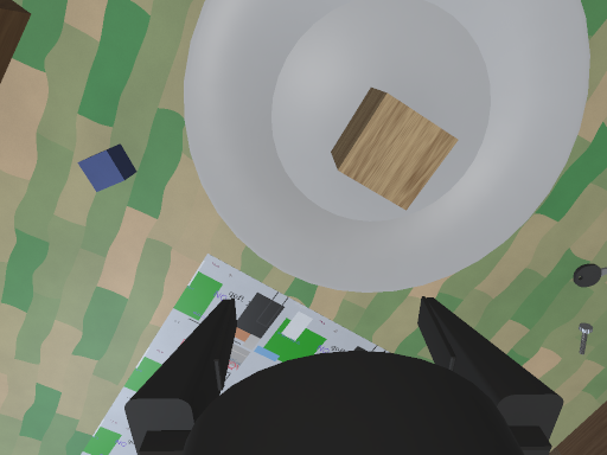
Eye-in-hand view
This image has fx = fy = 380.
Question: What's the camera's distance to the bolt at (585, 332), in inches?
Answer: That's 12.7in.

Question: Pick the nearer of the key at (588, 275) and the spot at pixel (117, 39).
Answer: the spot at pixel (117, 39)

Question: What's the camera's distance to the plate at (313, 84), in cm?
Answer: Somewhere near 24.5cm.

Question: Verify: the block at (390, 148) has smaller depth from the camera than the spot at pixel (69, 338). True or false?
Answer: True.

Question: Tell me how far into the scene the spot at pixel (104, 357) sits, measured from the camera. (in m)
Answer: Approximately 0.334m.

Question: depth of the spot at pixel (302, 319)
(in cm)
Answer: The camera is 32.2cm from the spot at pixel (302, 319).

